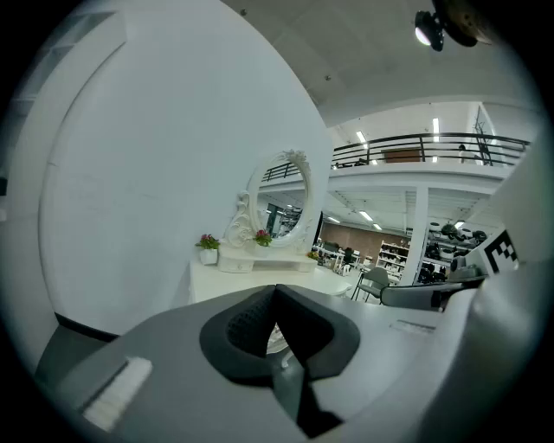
**Please estimate how far the spot at pixel (x=287, y=159) lies from the spot at pixel (x=282, y=164).
[a] 5.0 cm [b] 9.8 cm [c] 19.2 cm [d] 2.6 cm**
[a]

**Let me know the depth of the spot at pixel (x=288, y=165).
[a] 86.6 cm [b] 59.7 cm**
[a]

**Between the spot at pixel (x=218, y=256) and the spot at pixel (x=255, y=269), what's closest to the camera?
[a] the spot at pixel (x=255, y=269) [b] the spot at pixel (x=218, y=256)**
[b]

**Quick one: depth of the spot at pixel (x=287, y=159)?
[a] 80.6 cm [b] 43.2 cm**
[a]

**Estimate depth: the spot at pixel (x=282, y=164).
[a] 80.8 cm [b] 13.3 cm [c] 24.3 cm [d] 44.3 cm**
[a]

